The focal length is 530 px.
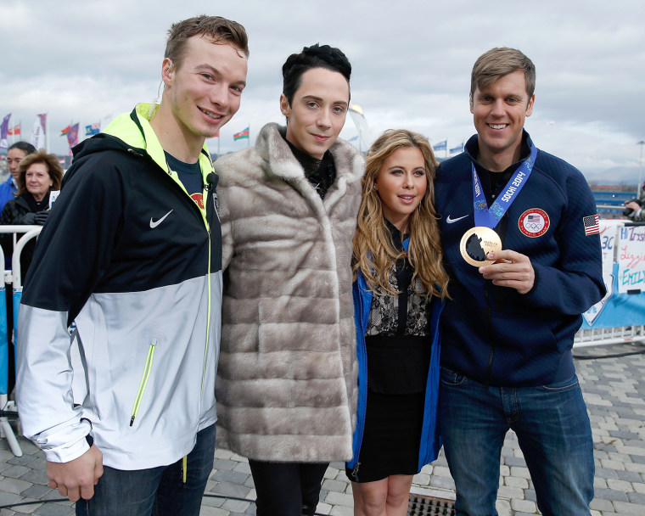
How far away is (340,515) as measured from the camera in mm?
3420

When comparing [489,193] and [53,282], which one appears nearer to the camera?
[53,282]

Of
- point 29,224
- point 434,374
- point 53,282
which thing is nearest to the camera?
point 53,282

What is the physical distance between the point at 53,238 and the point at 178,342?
1.85 ft

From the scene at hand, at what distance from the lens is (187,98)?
1.91 meters

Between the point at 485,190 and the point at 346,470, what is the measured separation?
1.54 metres

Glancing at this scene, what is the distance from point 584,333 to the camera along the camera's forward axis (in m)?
7.41

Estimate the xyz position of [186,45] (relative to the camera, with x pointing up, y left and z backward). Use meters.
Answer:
(0.78, 0.50, -1.92)

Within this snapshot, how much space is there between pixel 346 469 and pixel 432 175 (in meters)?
1.57

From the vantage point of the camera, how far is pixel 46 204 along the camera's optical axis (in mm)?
5660

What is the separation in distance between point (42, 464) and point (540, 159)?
4.10 meters

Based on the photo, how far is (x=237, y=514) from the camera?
3424mm

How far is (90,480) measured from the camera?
1.64m

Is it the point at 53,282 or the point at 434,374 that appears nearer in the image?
the point at 53,282

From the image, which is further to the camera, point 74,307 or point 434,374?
point 434,374

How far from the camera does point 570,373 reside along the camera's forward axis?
243 centimetres

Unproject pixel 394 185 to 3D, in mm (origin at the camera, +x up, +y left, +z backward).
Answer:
(363, -359, -2625)

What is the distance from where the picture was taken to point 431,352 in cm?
260

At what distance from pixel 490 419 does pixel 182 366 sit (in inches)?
56.6

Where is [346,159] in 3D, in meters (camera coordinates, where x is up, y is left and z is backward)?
(0.47, -0.11, -2.49)

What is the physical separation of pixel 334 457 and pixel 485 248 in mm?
1099

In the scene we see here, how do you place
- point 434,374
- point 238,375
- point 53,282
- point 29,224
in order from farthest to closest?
1. point 29,224
2. point 434,374
3. point 238,375
4. point 53,282

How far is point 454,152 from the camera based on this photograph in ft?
132
